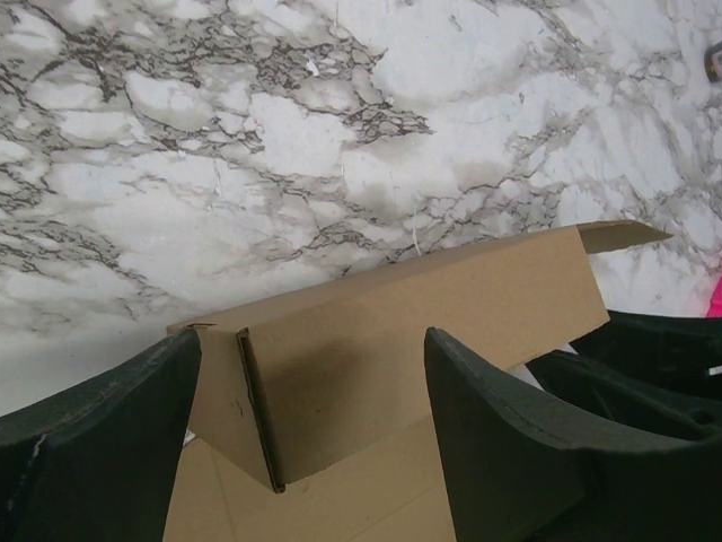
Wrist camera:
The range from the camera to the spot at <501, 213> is 35.6 cm.
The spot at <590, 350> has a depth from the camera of 30.3 cm.
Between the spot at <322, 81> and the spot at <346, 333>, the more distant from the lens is the spot at <322, 81>.
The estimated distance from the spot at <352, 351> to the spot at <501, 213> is 23.2 cm.
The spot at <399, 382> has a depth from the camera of 16.9 cm.
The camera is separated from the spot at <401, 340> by 17.2 cm.
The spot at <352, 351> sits 16.0 cm from the camera.
